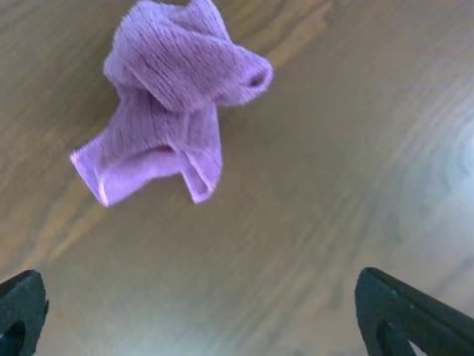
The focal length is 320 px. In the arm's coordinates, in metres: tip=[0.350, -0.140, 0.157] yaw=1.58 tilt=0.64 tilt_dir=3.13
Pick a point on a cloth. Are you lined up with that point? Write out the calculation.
Cloth: pixel (180, 72)
Where the gripper would land if lowered straight down: (192, 262)
Error right in the picture ≈ -0.009 m
Error up in the picture ≈ 0.118 m
Picture right, in the arm's axes = (cos(yaw), sin(yaw)) = (cos(1.58), sin(1.58)) = (-0.009, 1.000)
Picture up, in the arm's axes = (-sin(yaw), cos(yaw)) = (-1.000, -0.009)
Move = error right × picture right + error up × picture up = -0.009 × (-0.009, 1.000) + 0.118 × (-1.000, -0.009) = (-0.118, -0.010) m
Target = tip + move = (0.350, -0.140) + (-0.118, -0.010) = (0.232, -0.150) m
Length of the move = √((-0.118)² + (-0.010)²) = 0.118 m
Lined up (within 0.02 m)? 0.118 ≥ 0.02, so no
